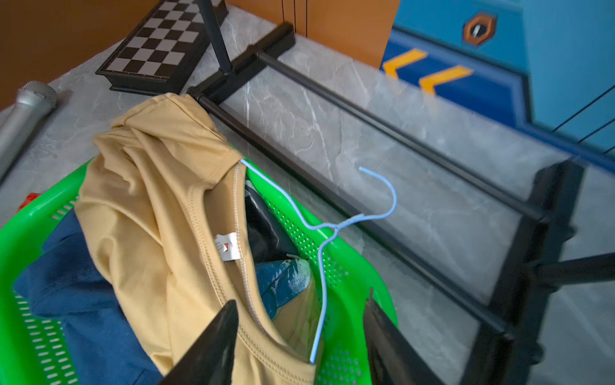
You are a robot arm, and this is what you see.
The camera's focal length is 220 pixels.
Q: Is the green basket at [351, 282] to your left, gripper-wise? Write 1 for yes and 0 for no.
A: 0
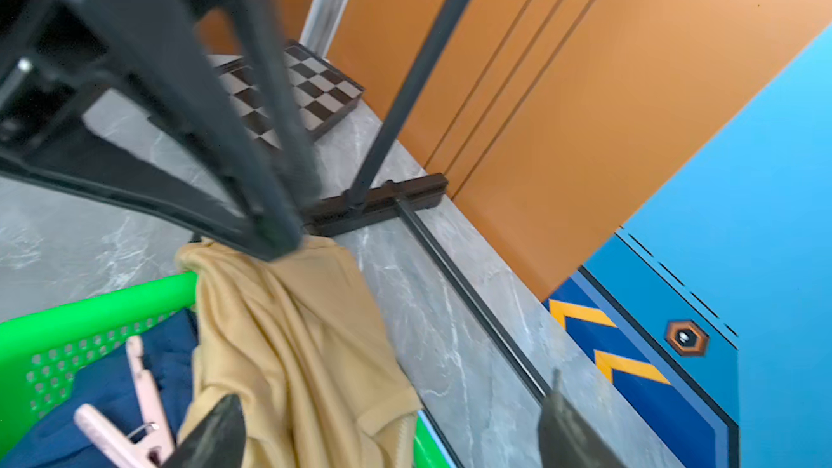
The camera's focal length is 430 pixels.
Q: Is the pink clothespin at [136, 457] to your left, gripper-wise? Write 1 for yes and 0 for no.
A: 1
